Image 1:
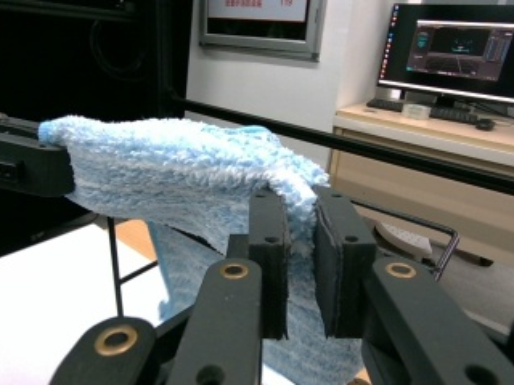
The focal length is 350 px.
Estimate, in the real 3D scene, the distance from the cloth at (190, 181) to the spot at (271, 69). Approximately 1.430 m.
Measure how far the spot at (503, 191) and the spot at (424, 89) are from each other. Approximately 0.844 m.
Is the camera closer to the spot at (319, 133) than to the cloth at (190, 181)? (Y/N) N.
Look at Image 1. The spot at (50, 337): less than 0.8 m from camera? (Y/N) Y.
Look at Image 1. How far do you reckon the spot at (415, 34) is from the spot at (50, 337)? Approximately 1.673 m.
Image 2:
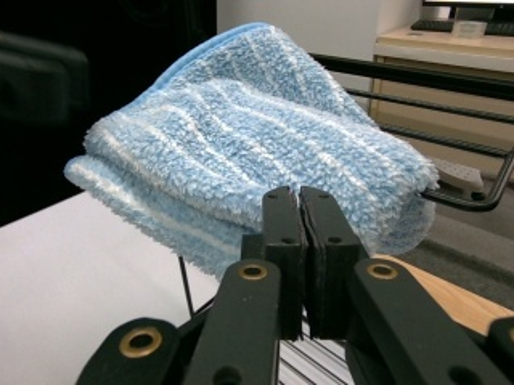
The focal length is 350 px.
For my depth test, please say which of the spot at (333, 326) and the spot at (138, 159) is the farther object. The spot at (138, 159).
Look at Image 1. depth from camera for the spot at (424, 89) Approximately 1.534 m.
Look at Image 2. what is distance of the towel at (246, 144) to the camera Approximately 0.157 m.
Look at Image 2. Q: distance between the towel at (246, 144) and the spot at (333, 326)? Approximately 0.096 m.
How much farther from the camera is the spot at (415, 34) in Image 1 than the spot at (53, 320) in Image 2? 1.097 m.
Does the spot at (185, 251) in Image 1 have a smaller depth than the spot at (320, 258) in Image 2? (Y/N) N.
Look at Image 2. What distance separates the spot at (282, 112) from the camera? Approximately 0.167 m.
